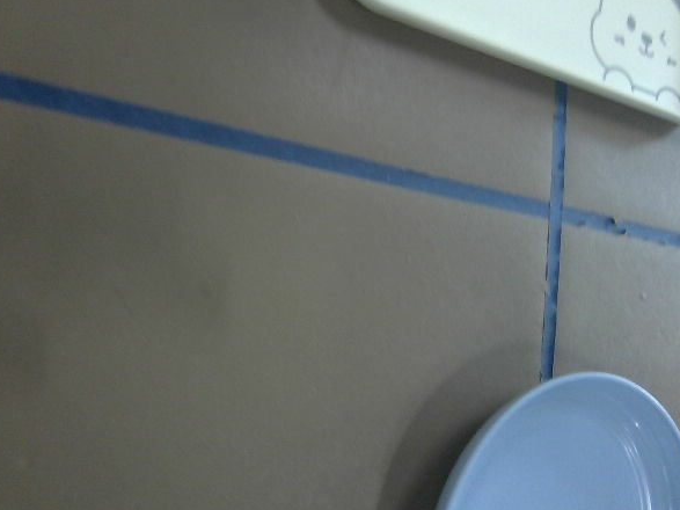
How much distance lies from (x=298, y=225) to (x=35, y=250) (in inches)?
4.24

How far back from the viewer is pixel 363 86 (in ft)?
0.880

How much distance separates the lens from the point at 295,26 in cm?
25.4

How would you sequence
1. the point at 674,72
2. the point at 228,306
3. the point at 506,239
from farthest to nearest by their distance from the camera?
1. the point at 674,72
2. the point at 506,239
3. the point at 228,306

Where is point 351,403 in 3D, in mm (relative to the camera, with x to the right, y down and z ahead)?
(6, 71, 257)

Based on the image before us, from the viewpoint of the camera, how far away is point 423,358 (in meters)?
0.275

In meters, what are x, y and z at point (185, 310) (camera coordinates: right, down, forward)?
(-0.065, 0.023, 0.227)

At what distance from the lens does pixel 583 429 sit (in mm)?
311

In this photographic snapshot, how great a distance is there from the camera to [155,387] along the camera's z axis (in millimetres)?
221

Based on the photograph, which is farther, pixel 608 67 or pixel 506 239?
pixel 608 67

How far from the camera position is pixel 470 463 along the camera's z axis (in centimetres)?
25.7

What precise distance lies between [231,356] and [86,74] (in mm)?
130

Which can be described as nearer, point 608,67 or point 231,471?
point 231,471

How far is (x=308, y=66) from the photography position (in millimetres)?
256

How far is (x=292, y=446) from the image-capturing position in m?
0.244

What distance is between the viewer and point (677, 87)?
1.178 feet

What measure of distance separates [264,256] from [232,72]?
0.083 metres

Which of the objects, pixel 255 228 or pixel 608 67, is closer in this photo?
pixel 255 228

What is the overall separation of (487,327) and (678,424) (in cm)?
17.4

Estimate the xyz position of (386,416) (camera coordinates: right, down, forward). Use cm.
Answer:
(2.3, 7.9, 26.5)

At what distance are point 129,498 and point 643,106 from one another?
1.181ft

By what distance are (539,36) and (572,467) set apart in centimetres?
24.7

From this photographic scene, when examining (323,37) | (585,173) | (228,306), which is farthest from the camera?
(585,173)
